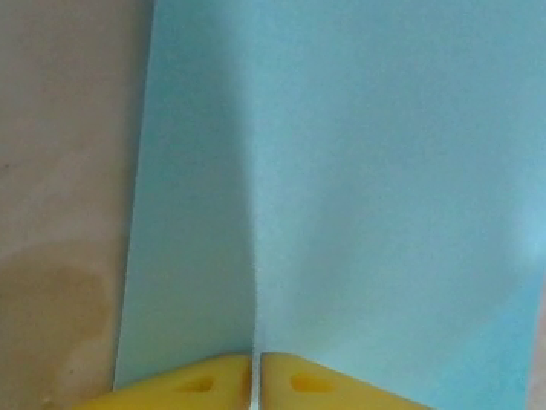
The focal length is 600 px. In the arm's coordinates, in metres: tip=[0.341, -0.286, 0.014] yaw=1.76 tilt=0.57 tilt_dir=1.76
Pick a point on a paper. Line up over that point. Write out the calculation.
Paper: at (409, 65)
Spot straight below the gripper: (249, 379)
Error right in the image ~ 0.026 m
Error up in the image ~ 0.047 m
Image right, in the arm's axes = (cos(yaw), sin(yaw)) = (cos(1.76), sin(1.76)) = (-0.188, 0.982)
Image up, in the arm's axes = (-sin(yaw), cos(yaw)) = (-0.982, -0.188)
Move = error right * image right + error up * image up = 0.026 * (-0.188, 0.982) + 0.047 * (-0.982, -0.188) = (-0.051, 0.017) m
Goal = tip + move = (0.341, -0.286) + (-0.051, 0.017) = (0.290, -0.269) m
Distance to move = sqrt((-0.051)**2 + 0.017**2) = 0.054 m
Lined up already (within 0.02 m)? 0.054 >= 0.02, so no
